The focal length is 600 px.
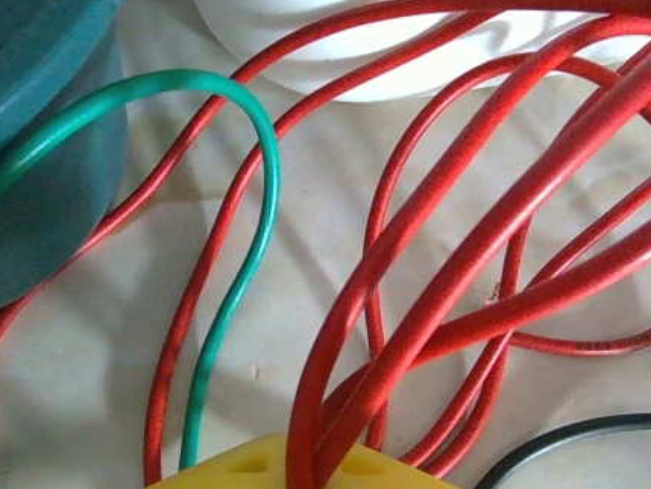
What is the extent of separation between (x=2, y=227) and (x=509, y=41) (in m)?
0.103

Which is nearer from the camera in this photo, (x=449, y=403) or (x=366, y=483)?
(x=366, y=483)

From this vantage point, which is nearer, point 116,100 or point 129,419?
point 116,100

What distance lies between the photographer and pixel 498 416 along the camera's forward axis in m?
0.121

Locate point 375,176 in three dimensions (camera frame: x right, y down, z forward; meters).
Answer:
(0.012, -0.016, 0.141)

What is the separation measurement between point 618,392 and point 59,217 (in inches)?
4.53

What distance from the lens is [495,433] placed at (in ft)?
0.392

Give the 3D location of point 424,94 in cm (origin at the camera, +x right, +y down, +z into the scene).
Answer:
(2.4, -3.6, 14.6)

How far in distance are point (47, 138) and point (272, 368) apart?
64mm

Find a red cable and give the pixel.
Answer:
(536,187)

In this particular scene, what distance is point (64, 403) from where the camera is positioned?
0.360 feet

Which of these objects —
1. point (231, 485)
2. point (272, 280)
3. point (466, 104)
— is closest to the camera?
point (231, 485)

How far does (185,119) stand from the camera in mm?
140

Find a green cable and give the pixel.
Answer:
(269, 160)

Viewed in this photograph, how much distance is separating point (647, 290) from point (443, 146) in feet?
0.186

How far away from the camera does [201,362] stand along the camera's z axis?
11.5 centimetres

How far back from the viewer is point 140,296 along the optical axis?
12.0 centimetres

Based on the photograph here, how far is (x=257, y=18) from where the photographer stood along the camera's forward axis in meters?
0.117

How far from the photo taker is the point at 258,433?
0.113 metres
